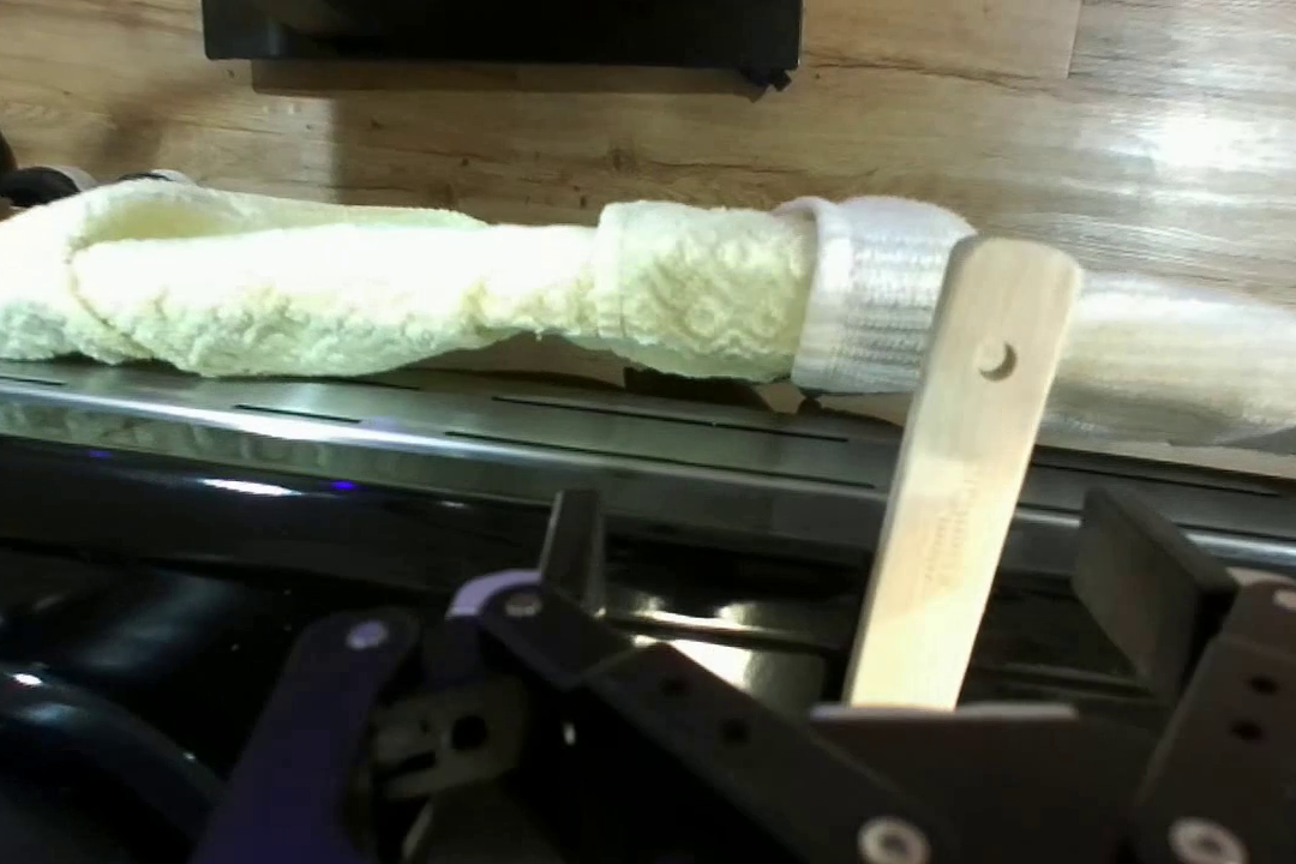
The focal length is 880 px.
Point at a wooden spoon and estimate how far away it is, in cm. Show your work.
Location: (964, 480)
Edges: (898, 462), (1019, 495)
Span in pixels = √((1019 - 898)² + (495 - 462)²) = 125 px
True span ≈ 2.5 cm
Distance = focal length · true span / span in pixels = 880 · 2.5 / 125 = 17.6 cm
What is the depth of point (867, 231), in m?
0.255
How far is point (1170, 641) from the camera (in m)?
0.132
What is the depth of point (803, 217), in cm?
26.8
